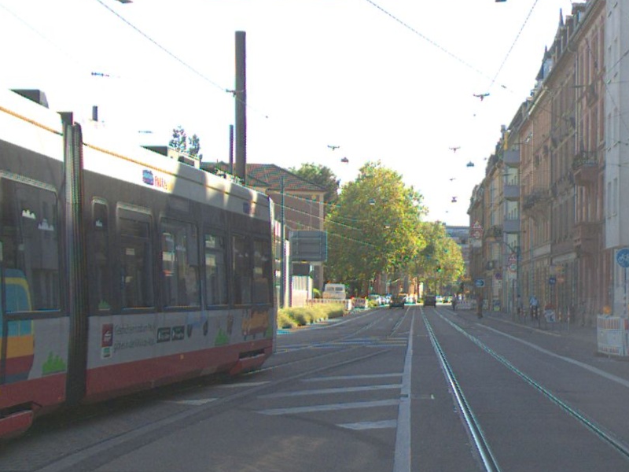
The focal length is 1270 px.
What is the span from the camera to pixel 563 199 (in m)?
74.9

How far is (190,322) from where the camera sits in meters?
18.6

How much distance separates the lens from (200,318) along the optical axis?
19251 mm

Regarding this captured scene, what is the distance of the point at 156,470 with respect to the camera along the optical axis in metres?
10.9

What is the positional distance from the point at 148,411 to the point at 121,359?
4.01 ft

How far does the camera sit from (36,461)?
11.6 metres

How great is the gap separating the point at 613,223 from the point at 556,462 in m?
41.9

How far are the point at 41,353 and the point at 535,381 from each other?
1160 centimetres

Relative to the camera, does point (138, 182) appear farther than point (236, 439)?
Yes

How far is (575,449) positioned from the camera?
1226 centimetres

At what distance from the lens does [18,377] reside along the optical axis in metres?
12.1

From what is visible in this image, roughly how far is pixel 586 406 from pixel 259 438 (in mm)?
5809

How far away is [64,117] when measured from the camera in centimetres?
1393

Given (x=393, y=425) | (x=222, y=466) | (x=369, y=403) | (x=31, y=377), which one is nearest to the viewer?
(x=222, y=466)

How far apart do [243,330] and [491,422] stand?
7722 millimetres

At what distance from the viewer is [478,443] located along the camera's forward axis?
42.6 ft

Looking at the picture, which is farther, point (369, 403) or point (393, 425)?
point (369, 403)

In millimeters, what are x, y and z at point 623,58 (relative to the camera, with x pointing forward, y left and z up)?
(50452, -12398, 6863)

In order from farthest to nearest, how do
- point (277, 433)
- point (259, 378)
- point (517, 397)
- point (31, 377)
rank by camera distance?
point (259, 378), point (517, 397), point (277, 433), point (31, 377)

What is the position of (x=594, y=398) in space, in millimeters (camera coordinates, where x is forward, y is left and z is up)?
(18592, -4161, -2313)

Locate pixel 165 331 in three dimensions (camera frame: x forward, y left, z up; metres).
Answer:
(17.38, 1.97, -1.23)

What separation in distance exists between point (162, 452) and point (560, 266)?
6420 cm

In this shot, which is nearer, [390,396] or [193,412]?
[193,412]
